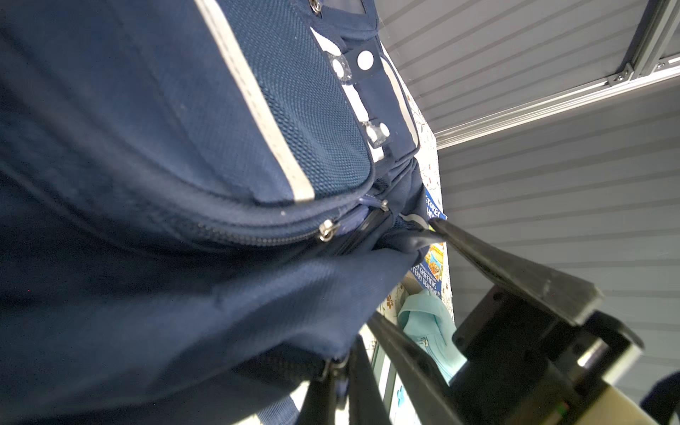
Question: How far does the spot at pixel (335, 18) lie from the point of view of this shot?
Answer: Looks like 22.7 cm.

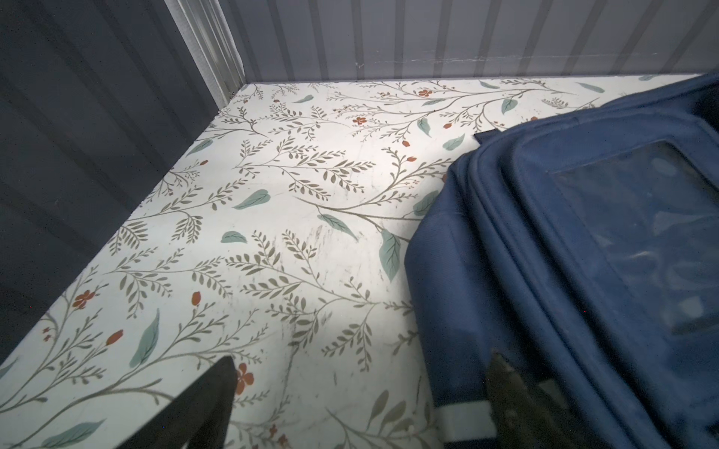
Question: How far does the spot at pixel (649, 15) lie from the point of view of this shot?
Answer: Looks like 28.8 cm.

